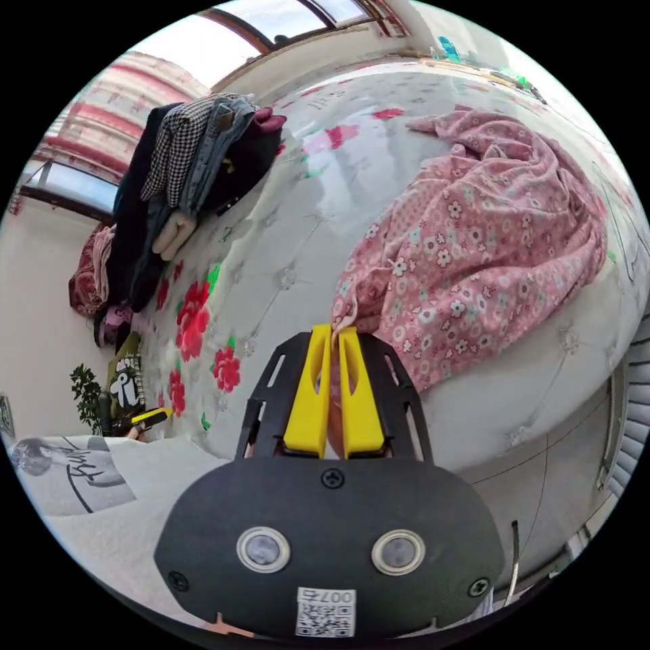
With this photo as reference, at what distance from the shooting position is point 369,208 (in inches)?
8.12

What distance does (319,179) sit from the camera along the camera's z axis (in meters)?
0.26

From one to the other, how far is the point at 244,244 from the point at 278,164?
22.3 cm

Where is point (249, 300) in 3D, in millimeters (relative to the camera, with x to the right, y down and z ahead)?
(-118, -48, 276)

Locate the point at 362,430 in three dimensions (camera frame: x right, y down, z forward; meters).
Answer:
(0.013, 0.036, 0.063)

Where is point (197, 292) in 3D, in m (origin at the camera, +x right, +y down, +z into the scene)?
(-0.295, -0.088, 0.371)

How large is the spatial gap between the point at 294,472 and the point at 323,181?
13.61 inches

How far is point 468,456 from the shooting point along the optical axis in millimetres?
125

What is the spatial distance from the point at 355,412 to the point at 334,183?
30.7 centimetres

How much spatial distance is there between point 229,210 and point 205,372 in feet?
1.24

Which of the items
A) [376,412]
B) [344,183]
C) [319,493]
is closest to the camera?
[319,493]

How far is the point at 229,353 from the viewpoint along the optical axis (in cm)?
28.1

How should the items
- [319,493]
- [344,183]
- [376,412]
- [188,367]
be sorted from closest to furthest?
1. [319,493]
2. [376,412]
3. [344,183]
4. [188,367]

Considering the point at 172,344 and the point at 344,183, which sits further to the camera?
the point at 172,344

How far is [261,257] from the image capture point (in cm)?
27.7

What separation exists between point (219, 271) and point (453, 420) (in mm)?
435

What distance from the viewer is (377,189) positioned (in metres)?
0.20

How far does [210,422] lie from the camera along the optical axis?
28.4 cm

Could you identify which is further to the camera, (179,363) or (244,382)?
(179,363)

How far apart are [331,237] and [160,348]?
610mm

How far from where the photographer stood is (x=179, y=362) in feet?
1.23

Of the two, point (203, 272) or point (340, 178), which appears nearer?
point (340, 178)

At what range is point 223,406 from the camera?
0.892 ft
